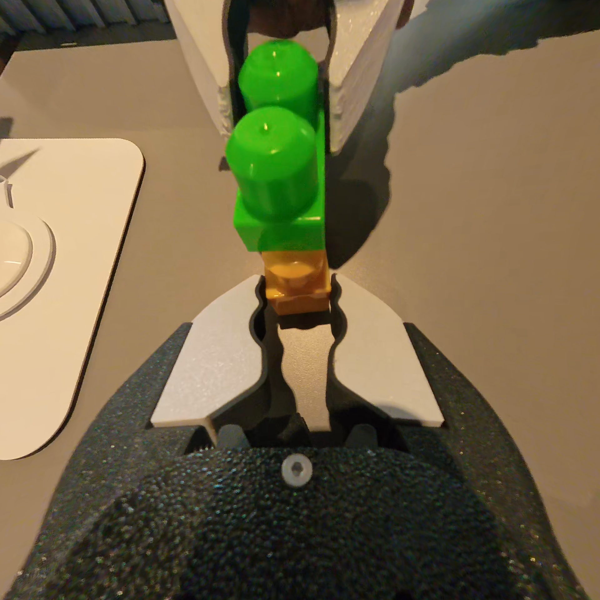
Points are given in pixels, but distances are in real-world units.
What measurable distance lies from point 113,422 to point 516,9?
398 mm

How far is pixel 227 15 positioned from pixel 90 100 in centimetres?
23.6

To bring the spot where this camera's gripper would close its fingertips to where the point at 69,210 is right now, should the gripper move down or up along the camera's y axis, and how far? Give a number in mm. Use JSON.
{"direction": "up", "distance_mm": 54}

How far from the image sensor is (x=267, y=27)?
128 millimetres

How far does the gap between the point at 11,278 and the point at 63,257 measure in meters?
0.029

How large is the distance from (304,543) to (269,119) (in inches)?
3.63

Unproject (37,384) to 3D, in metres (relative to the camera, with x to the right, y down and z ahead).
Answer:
(-0.156, 0.050, 0.149)

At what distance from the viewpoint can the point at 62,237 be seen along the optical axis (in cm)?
17.8

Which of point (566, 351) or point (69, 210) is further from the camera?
point (69, 210)

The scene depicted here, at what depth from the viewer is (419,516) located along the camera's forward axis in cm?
4.3

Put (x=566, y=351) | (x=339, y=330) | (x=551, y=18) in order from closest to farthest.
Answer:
(x=339, y=330) → (x=566, y=351) → (x=551, y=18)

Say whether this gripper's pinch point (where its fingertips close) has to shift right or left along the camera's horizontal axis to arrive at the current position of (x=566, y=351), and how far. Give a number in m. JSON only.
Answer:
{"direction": "right", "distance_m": 0.147}

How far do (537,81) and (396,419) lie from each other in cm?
28.6

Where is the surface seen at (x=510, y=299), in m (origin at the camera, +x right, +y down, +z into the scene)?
(0.124, 0.000, 0.148)

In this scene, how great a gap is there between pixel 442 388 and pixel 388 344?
2.0 centimetres

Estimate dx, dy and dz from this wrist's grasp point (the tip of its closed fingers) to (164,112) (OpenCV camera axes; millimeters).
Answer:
(-113, -146, 70)

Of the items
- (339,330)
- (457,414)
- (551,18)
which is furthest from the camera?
(551,18)

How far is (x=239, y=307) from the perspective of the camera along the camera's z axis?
100mm

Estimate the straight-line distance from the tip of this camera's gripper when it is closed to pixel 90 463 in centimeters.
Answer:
11.0

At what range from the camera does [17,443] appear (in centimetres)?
14.0

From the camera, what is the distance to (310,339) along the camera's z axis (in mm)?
150

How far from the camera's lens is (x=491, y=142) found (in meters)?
0.181

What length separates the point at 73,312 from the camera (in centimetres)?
16.1

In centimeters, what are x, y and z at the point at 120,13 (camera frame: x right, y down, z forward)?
(-17.3, -27.7, 24.4)

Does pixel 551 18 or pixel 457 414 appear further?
pixel 551 18

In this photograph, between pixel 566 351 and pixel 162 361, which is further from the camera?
pixel 566 351

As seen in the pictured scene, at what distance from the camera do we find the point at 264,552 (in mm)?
39
